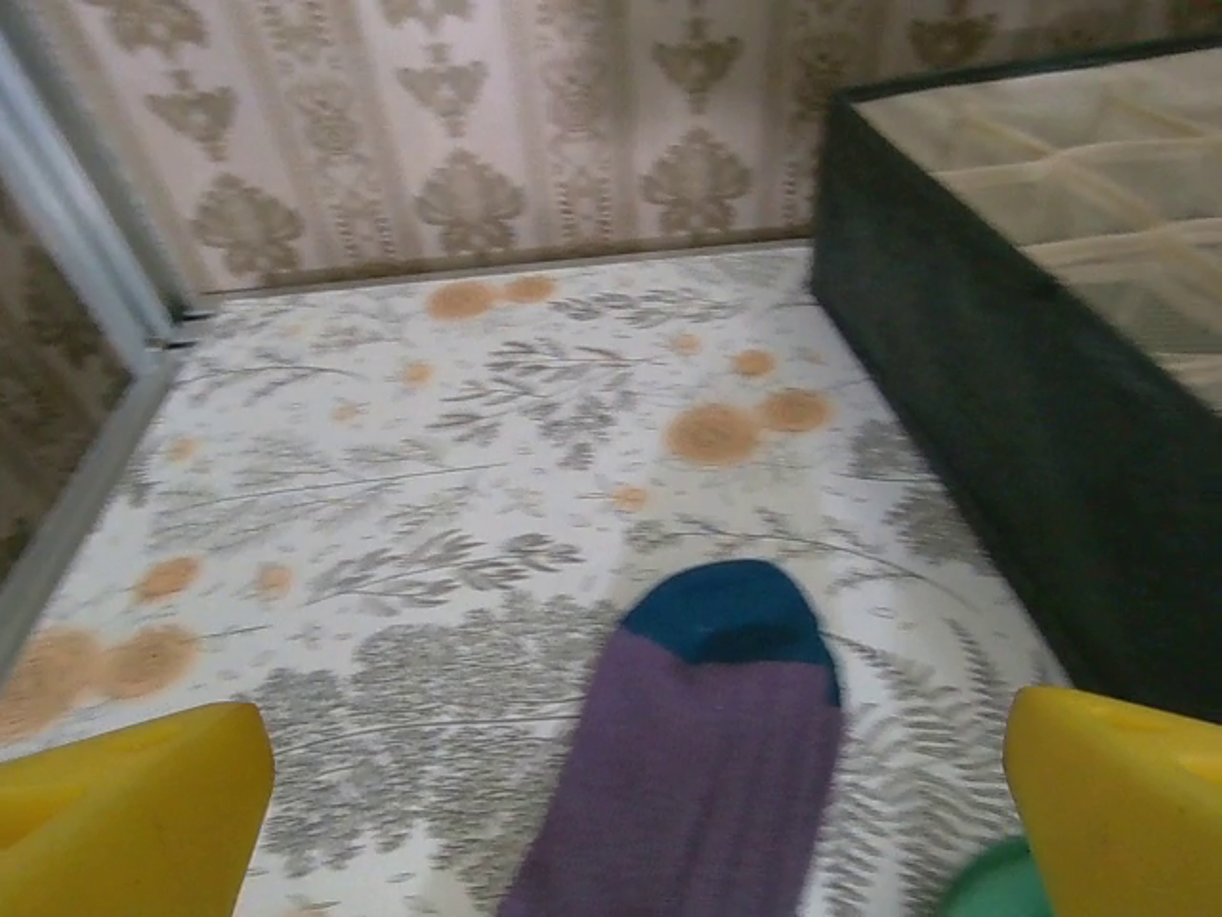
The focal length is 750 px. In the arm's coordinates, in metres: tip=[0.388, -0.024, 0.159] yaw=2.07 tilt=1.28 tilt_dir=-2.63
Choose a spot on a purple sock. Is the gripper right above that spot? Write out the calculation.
Purple sock: pixel (697, 765)
Spot straight below the gripper: below the image
Offset right in the image ≈ 0.012 m
Offset up in the image ≈ 0.056 m
Image right, in the arm's axes = (cos(yaw), sin(yaw)) = (cos(2.07), sin(2.07)) = (-0.479, 0.878)
Image up, in the arm's axes = (-sin(yaw), cos(yaw)) = (-0.878, -0.479)
Move = offset right × image right + offset up × image up = 0.012 × (-0.479, 0.878) + 0.056 × (-0.878, -0.479) = (-0.055, -0.016) m
Target = tip + move = (0.388, -0.024) + (-0.055, -0.016) = (0.333, -0.040) m
Distance to move = √((-0.055)² + (-0.016)²) = 0.057 m
Lined up (within 0.02 m)? 0.057 ≥ 0.02, so no
